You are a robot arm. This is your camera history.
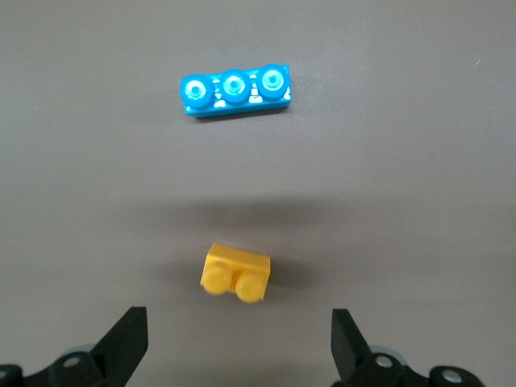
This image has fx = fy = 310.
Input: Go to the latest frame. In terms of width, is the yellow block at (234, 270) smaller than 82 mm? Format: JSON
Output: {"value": true}
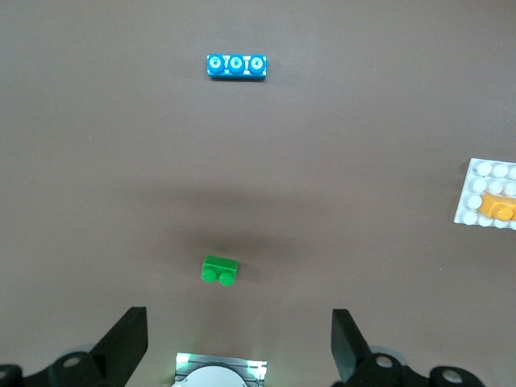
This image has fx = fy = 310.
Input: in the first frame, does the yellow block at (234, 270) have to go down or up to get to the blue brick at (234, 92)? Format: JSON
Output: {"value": "up"}
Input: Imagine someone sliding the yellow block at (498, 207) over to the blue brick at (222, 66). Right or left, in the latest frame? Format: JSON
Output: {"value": "left"}
